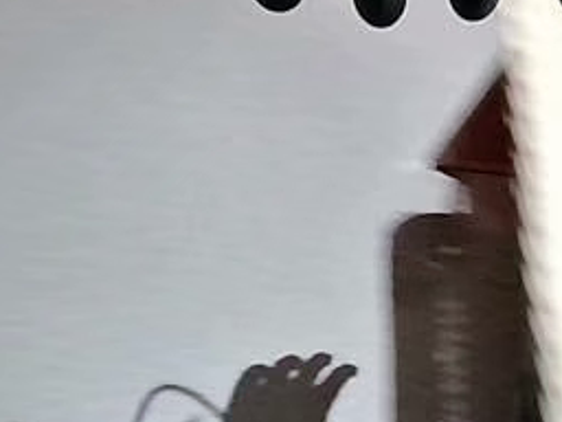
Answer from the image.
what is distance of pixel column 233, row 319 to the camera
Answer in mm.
Approx. 678 millimeters.

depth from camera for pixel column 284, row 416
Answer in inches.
Approx. 25.0 inches.

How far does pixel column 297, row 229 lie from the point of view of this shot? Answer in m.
Approx. 0.723 meters.

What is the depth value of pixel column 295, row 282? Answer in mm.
Approx. 695 millimeters.

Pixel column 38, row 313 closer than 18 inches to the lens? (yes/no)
No.

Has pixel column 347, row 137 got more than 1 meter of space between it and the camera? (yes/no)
No.

